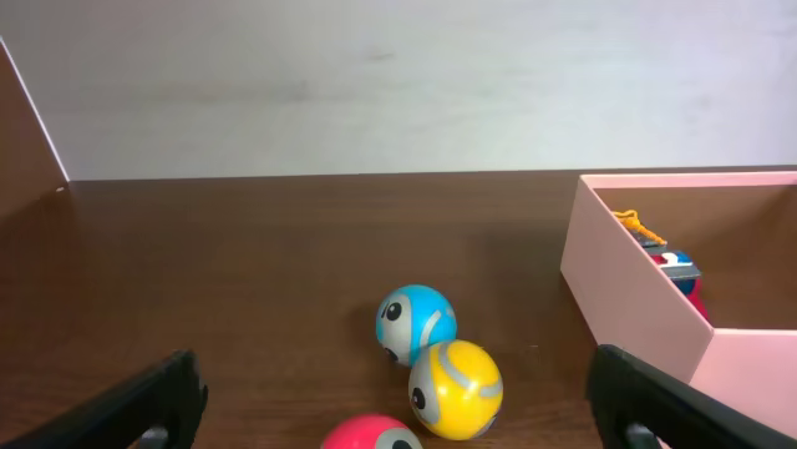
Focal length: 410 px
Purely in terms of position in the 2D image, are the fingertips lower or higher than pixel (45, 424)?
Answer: higher
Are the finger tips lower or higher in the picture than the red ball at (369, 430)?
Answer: higher
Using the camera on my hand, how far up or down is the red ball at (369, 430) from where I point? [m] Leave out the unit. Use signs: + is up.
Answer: -0.111
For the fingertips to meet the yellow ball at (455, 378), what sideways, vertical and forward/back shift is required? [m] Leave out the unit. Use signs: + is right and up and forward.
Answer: [0.032, -0.109, 0.099]
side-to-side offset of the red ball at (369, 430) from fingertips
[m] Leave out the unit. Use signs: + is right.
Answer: -0.015
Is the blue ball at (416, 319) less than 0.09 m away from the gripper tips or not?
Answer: no
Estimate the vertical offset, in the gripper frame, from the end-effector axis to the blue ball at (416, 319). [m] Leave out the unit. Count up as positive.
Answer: -0.107
